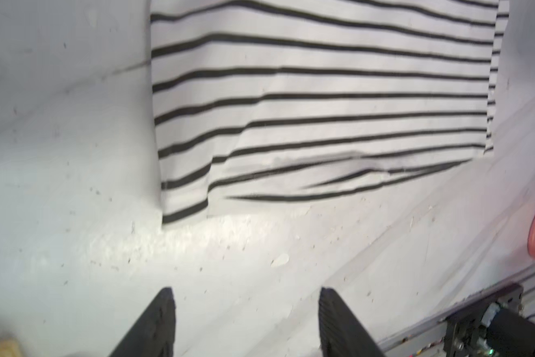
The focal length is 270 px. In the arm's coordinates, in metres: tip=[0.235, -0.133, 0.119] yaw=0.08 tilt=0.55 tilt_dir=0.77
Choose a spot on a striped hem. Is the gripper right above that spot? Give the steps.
Striped hem: pixel (289, 169)
Spot straight below the gripper: (191, 224)
Offset right in the image ≈ 0.086 m
Offset up in the image ≈ 0.019 m
Image right, in the arm's axes = (cos(yaw), sin(yaw)) = (cos(0.08), sin(0.08)) = (0.997, 0.080)
Image up, in the arm's axes = (-sin(yaw), cos(yaw)) = (-0.080, 0.997)
Move = offset right × image right + offset up × image up = 0.086 × (0.997, 0.080) + 0.019 × (-0.080, 0.997) = (0.084, 0.026) m
Goal = tip + move = (0.235, -0.133) + (0.084, 0.026) = (0.319, -0.107) m
Distance to move = √(0.084² + 0.026²) = 0.088 m
Lined up (within 0.02 m)? 0.088 ≥ 0.02, so no
